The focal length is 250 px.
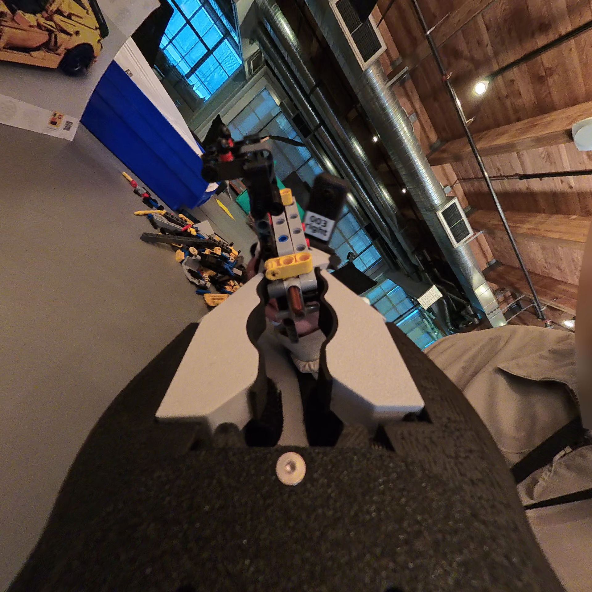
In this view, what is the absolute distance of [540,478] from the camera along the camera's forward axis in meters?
0.270

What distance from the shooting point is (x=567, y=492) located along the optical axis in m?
0.255

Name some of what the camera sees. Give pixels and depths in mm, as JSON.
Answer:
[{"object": "blue box", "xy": [141, 141], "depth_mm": 397}, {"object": "grey table", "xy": [64, 288], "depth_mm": 171}, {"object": "brick assembly", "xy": [281, 243], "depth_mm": 125}]

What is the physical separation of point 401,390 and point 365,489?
3.0cm

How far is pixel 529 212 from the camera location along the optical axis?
11.073ft

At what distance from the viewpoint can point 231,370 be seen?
2.95 inches

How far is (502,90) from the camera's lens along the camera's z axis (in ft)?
8.607

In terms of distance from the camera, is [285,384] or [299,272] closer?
[299,272]

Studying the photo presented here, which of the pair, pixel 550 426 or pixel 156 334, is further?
pixel 550 426

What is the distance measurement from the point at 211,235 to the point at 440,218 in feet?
13.291

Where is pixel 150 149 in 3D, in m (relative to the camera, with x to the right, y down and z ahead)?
(-0.236, -0.238, 0.404)

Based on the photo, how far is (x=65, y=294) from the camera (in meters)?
0.169

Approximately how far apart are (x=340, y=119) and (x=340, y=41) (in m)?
2.086

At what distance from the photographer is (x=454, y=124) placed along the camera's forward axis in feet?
11.101

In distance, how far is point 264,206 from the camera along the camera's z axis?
0.116 m

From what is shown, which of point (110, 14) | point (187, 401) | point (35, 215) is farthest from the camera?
point (110, 14)

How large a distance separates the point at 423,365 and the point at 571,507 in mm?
330

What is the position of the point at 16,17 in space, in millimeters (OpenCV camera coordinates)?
(-210, -210, 187)
